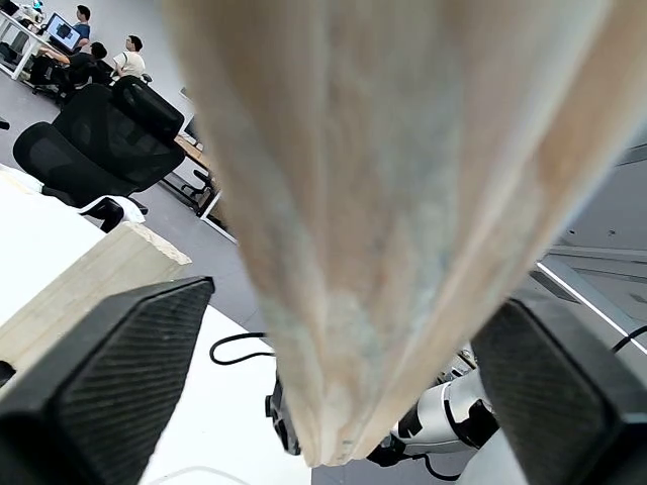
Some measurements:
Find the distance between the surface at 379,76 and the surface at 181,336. 8.9 centimetres
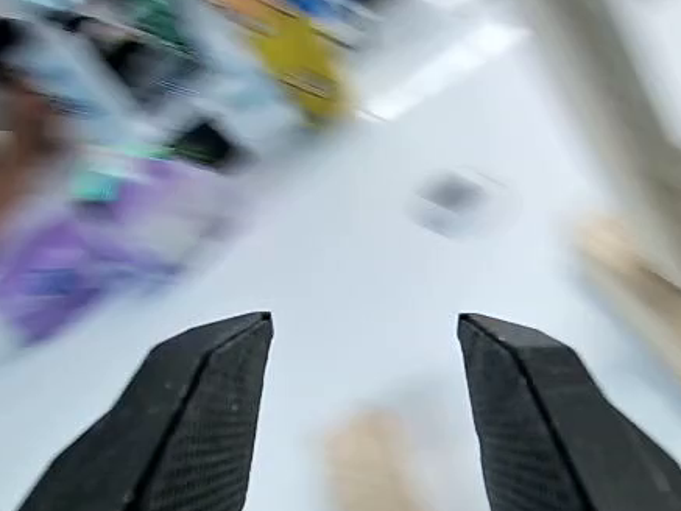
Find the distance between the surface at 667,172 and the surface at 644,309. 6.5 centimetres
